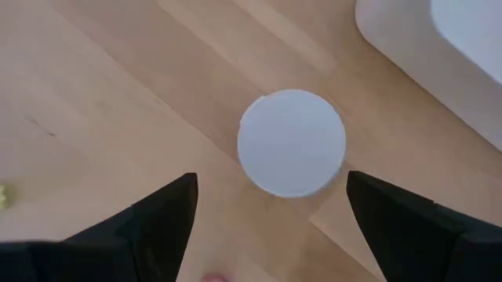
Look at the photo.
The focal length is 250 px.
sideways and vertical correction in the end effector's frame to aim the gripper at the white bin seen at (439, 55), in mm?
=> 78 mm right; 52 mm up
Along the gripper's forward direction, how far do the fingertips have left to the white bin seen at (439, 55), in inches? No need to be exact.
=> about 1 in
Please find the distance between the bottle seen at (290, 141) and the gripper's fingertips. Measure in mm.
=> about 20 mm
